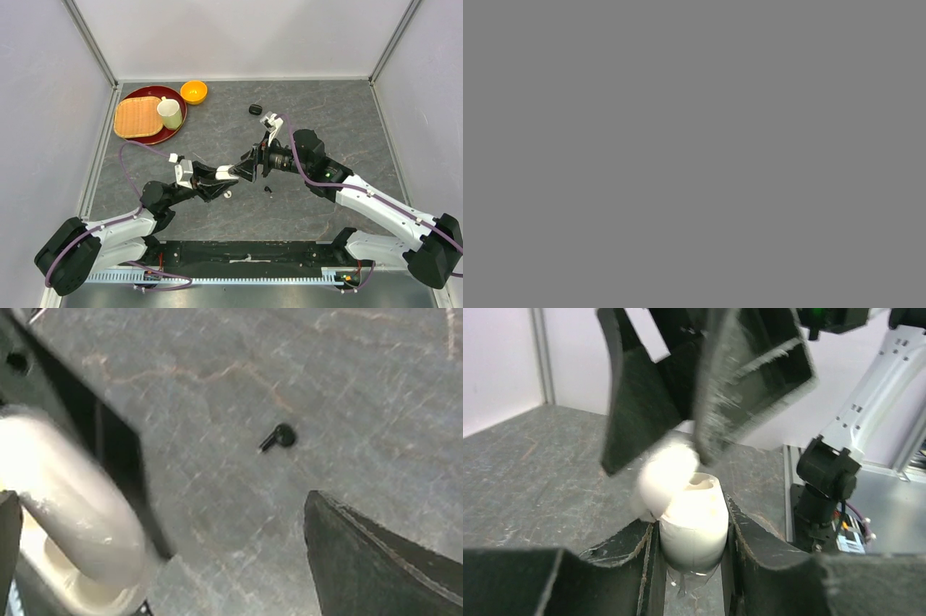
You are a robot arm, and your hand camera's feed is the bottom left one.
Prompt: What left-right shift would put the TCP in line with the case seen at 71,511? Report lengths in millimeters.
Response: 25mm to the left

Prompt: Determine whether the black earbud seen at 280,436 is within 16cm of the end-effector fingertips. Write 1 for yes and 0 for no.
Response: 0

